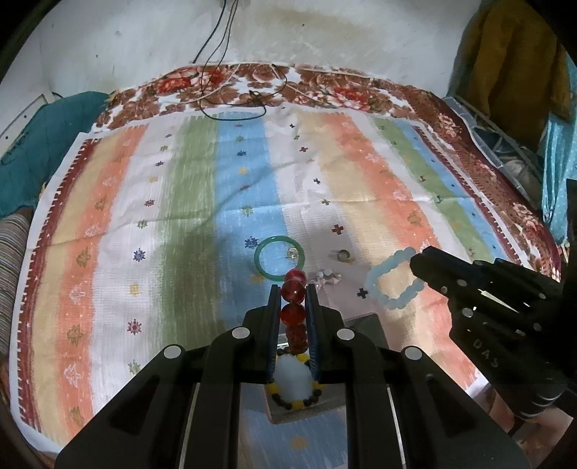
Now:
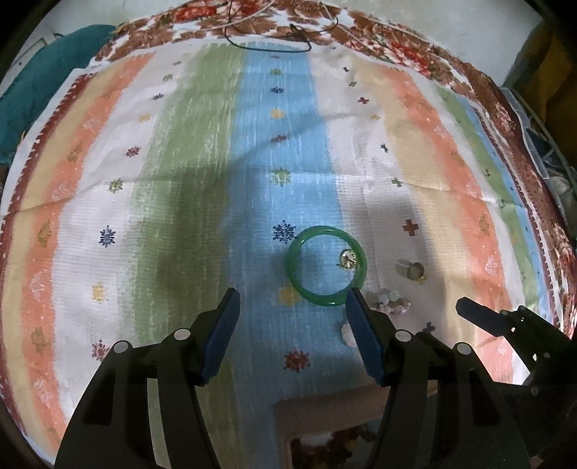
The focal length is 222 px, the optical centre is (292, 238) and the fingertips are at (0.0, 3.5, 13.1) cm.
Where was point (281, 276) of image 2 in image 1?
[251, 267]
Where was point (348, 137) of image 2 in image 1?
[290, 179]
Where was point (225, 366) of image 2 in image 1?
[220, 323]
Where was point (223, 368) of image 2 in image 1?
[219, 325]
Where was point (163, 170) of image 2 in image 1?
[173, 213]
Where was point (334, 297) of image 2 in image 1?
[286, 275]
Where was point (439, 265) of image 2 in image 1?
[365, 251]
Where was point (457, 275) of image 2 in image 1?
[388, 256]
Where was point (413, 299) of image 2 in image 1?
[343, 273]
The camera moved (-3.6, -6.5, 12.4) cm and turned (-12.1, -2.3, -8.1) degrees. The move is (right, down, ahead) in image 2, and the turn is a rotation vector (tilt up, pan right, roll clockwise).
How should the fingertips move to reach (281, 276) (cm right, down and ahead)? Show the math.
Match in image 1: (251, 267)
Lens distortion: small
With the camera's turn undone = (251, 267) rotated by (12.1, 2.3, 8.1) degrees = (260, 215)
Parallax in y = 215 - 276 = -61 px
Pixels from centre = 215 - 238 = -23 px
Depth = (focal length * move down - pixels from centre * move ahead) / parallax = (222 * (-6.5) - (-23) * 12.4) / (-61) = (-1443 - (-285.2)) / (-61) = -1157.8 / (-61) = 19.0 cm
Right of the camera = (x - centre x) * depth / focal length = (281 - 292) * 19.0 / 222 = -0.9 cm
Down from the camera = (y - centre y) * depth / focal length = (276 - 238) * 19.0 / 222 = 3.3 cm
From the fingertips = (right, down, depth) - fingertips = (-0.9, 3.3, 19.0) - (0.0, 3.5, 13.1) = (-0.9, -0.2, 5.9) cm
Between the fingers? no
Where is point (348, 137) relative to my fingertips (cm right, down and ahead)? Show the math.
Match in image 1: (290, 179)
Lens distortion: too large to triangulate
Depth: about 25.5 cm
Right of the camera: about 7.1 cm
Down from the camera: about -12.7 cm
From the fingertips = (right, down, depth) - fingertips = (7.1, -12.7, 25.5) - (0.0, 3.5, 13.1) = (7.1, -16.2, 12.4) cm
Between the fingers? no
